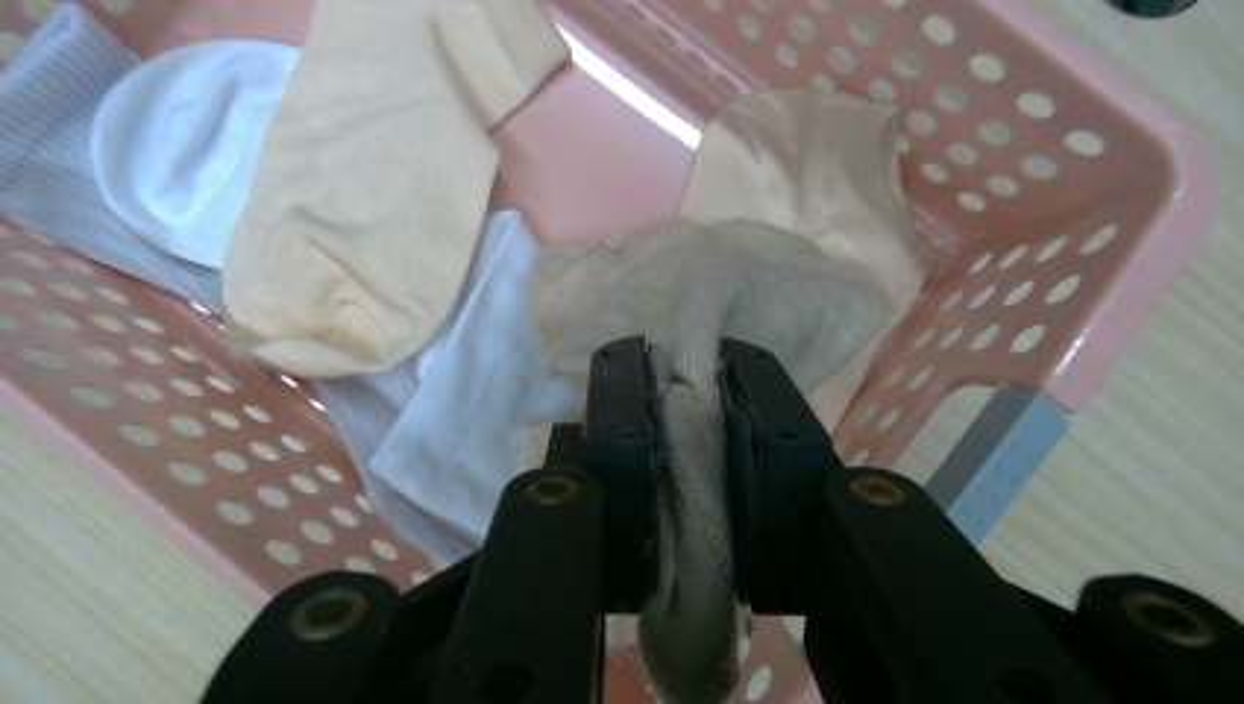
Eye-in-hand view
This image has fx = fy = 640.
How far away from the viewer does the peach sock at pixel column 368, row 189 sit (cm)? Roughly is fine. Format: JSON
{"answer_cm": 20}

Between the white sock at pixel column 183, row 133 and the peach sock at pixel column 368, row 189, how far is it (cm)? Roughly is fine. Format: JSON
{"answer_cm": 7}

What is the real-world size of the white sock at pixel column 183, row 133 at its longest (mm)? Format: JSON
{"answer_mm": 70}

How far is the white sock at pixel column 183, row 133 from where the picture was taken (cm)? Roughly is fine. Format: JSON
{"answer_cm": 21}

